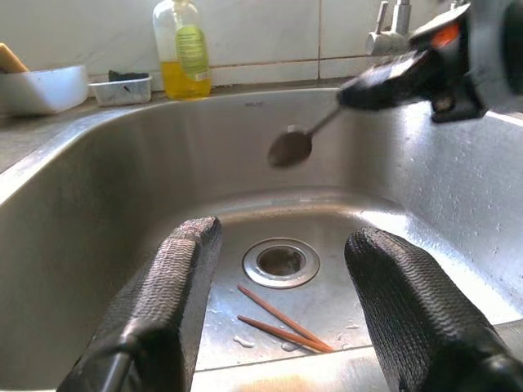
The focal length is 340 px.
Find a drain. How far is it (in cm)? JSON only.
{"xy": [279, 260], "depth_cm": 46.1}
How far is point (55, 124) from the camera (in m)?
0.38
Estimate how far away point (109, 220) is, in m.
0.36
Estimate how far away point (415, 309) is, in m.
0.07
